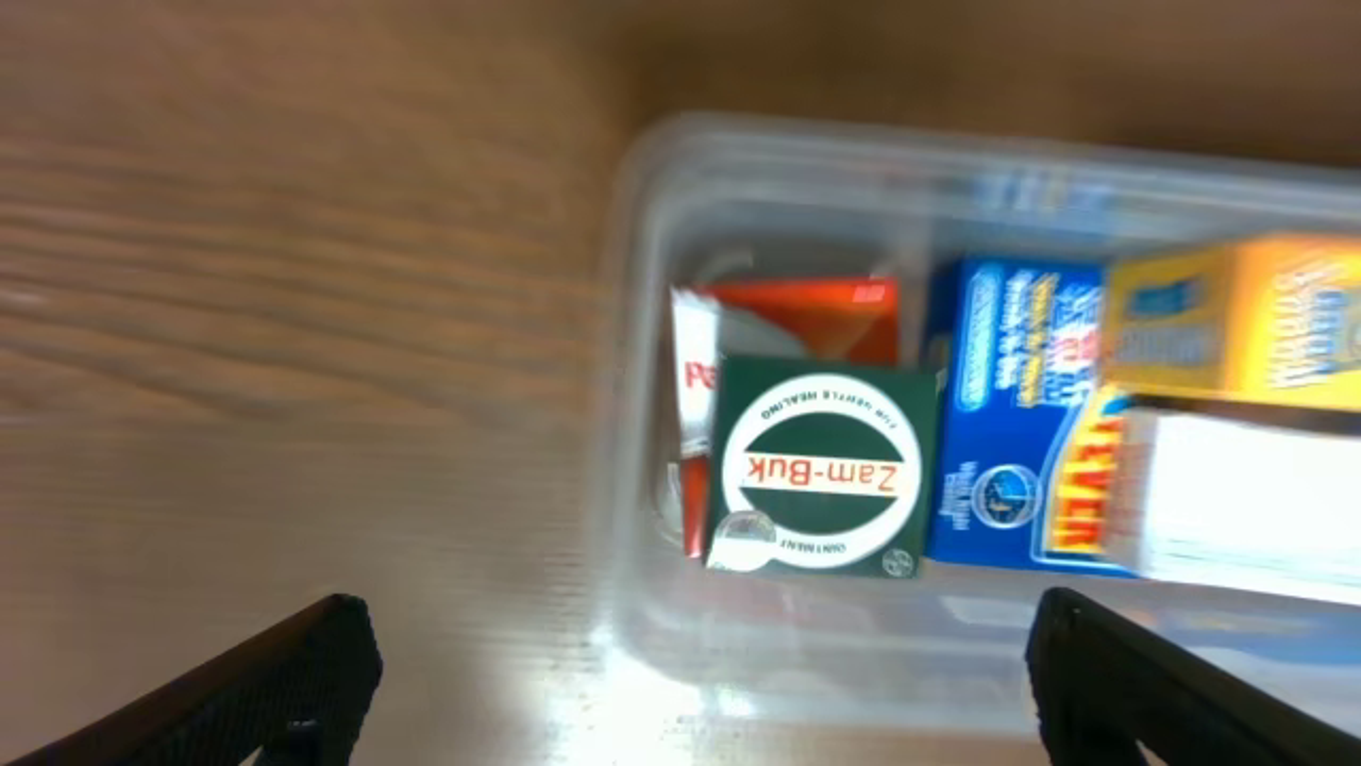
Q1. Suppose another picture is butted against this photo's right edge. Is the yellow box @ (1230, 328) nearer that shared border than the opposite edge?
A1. yes

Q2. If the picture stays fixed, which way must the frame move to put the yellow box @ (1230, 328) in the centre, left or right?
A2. right

